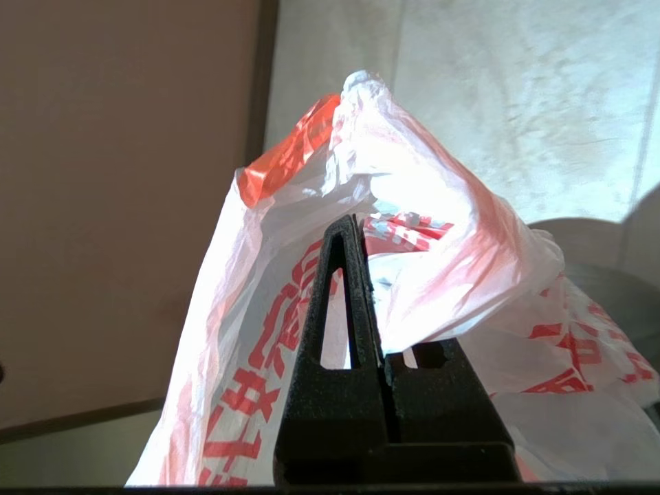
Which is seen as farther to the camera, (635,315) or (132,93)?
(132,93)

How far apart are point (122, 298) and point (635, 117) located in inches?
28.43

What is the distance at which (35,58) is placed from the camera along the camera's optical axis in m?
0.591

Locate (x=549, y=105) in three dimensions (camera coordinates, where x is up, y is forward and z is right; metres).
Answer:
(0.145, 0.449, 0.223)

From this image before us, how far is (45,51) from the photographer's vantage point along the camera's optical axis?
596mm

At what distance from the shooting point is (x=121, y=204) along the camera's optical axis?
2.274ft

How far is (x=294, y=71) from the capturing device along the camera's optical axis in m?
0.773

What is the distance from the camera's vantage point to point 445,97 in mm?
544

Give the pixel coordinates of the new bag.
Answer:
[468,275]

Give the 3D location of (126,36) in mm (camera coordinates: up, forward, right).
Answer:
(319, 657, -309)

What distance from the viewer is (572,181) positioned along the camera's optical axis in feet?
1.410

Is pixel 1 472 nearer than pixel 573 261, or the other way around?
pixel 573 261

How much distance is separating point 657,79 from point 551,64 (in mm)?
99

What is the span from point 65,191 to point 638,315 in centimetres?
72.1

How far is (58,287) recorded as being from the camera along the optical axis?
25.65 inches

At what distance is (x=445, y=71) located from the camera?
54.5 cm

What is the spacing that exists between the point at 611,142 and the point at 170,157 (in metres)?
0.621

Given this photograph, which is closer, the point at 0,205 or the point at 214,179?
the point at 0,205
